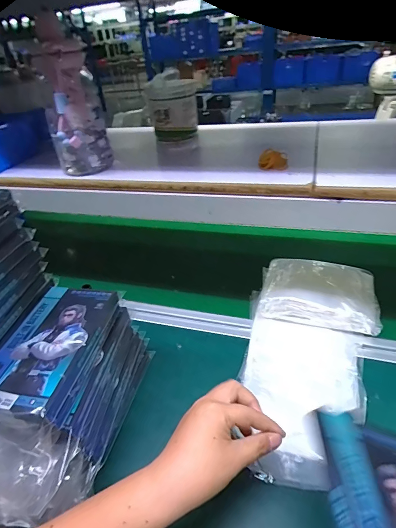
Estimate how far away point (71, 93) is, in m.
0.403
